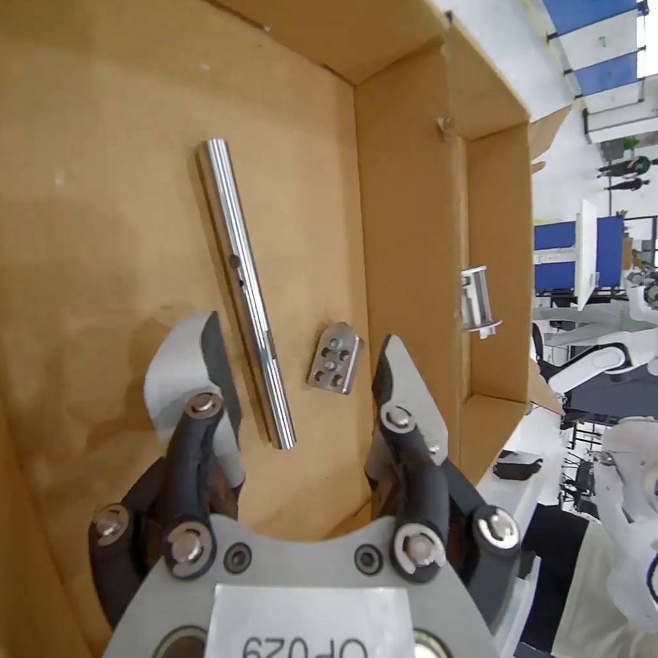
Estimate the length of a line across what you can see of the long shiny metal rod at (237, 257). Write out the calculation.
Real span ≈ 15.2 cm
Edges: (210, 139), (282, 448)
Apparent span = √((282 - 210)² + (448 - 139)²) = 317 px
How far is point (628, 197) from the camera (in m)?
4.409
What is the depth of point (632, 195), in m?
4.405
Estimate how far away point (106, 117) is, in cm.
10.9
